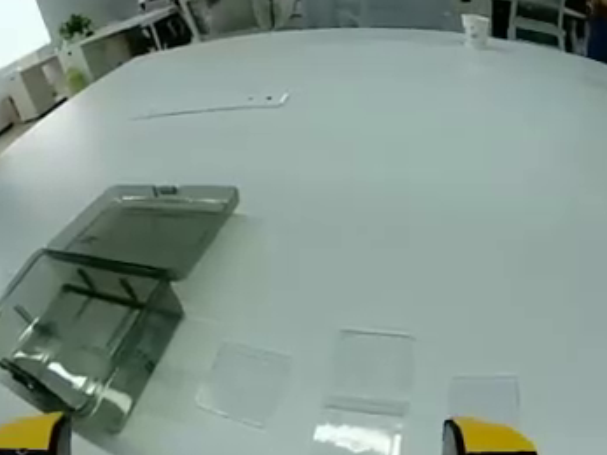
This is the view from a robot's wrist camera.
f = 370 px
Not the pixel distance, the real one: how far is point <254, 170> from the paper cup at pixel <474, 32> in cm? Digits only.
72.4
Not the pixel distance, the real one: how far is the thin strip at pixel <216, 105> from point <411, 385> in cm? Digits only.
54.0
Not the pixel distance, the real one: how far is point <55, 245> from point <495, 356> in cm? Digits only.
38.7
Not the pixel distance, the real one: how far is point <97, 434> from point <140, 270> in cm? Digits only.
12.6
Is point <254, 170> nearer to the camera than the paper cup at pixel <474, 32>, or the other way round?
point <254, 170>
